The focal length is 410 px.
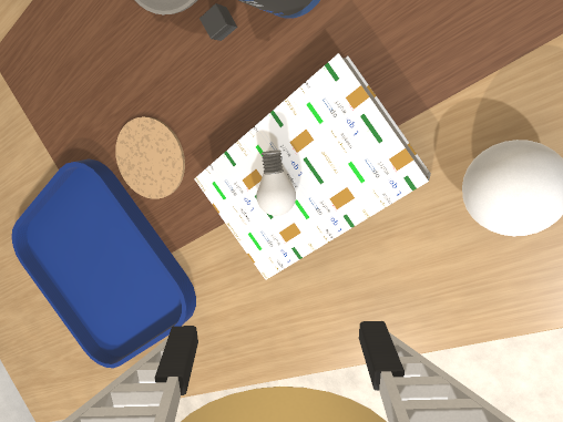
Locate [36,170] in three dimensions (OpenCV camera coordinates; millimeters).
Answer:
(-309, -51, 513)

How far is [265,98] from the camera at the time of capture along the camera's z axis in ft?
1.237

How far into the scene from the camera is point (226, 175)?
0.376 metres

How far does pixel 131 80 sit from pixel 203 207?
150 millimetres

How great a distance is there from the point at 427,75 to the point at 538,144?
9.5 cm

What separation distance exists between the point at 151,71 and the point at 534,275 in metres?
0.392

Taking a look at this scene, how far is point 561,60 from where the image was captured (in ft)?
0.960

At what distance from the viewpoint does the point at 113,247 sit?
49.4cm

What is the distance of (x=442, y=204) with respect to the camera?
1.136ft

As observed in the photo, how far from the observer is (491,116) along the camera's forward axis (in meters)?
0.317

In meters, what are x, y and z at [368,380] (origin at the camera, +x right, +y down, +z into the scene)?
(0.245, 0.481, 1.170)

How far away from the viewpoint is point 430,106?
0.330 meters

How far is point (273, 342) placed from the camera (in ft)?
1.472

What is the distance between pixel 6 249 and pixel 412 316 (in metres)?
0.551
